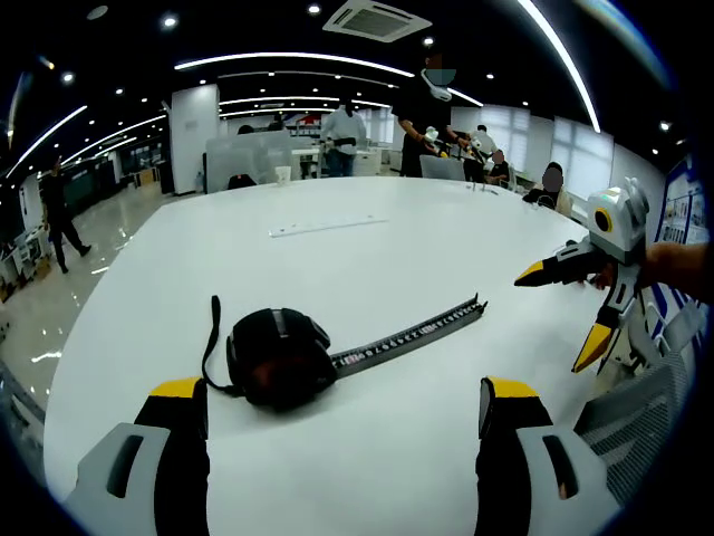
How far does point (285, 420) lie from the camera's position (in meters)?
0.18

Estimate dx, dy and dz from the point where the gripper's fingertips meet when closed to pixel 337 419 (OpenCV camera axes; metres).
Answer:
(-0.016, 0.075, 0.070)

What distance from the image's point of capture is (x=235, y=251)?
43.9 centimetres

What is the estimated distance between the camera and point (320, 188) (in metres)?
0.93

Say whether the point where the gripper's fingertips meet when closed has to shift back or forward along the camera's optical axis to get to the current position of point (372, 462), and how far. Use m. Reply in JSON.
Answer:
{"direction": "forward", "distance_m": 0.034}

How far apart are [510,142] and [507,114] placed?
2.607ft

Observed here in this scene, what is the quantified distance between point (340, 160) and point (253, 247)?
277.6 cm

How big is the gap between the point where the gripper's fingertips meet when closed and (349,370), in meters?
0.12

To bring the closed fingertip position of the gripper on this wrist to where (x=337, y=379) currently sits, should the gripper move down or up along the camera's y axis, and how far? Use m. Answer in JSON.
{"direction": "down", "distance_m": 0.049}

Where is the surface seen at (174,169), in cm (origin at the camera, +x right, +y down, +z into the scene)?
(-367.7, -214.4, 353.1)

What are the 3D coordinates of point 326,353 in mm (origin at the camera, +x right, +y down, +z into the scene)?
(-21, 67, 186)

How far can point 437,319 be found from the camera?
0.933 feet

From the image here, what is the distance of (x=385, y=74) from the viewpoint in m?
3.99

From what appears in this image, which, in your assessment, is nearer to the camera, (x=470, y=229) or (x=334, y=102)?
(x=470, y=229)

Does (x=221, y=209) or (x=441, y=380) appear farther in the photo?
(x=221, y=209)

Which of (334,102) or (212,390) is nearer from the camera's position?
(212,390)

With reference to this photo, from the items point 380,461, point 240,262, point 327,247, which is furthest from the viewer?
point 327,247

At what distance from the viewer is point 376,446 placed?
16.4 centimetres

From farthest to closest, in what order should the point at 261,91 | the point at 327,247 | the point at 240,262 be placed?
the point at 261,91 > the point at 327,247 > the point at 240,262

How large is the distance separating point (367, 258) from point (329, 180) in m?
0.77

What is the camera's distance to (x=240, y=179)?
0.97 metres

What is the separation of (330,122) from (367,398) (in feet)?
10.41

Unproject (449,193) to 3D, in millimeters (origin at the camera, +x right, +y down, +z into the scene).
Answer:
(466, -376, 1019)

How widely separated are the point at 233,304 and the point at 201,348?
0.09 m

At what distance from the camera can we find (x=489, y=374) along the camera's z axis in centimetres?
22.1

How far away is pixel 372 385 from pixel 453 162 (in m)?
1.66

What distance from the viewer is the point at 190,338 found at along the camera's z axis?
0.803 ft
